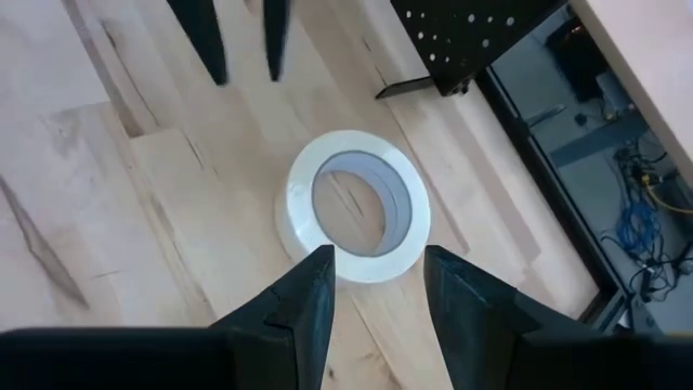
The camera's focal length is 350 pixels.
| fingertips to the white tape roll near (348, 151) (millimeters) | 161 |
